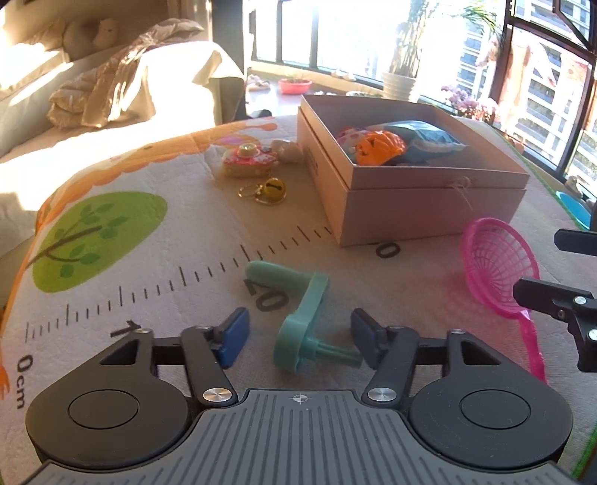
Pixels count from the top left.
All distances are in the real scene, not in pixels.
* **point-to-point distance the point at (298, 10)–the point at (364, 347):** 362.0 centimeters
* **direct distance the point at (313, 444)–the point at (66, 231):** 30.4 centimeters
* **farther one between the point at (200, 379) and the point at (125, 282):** The point at (125, 282)
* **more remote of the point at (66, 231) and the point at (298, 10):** The point at (298, 10)
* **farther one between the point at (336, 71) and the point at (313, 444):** The point at (336, 71)
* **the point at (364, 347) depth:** 11.2 centimeters
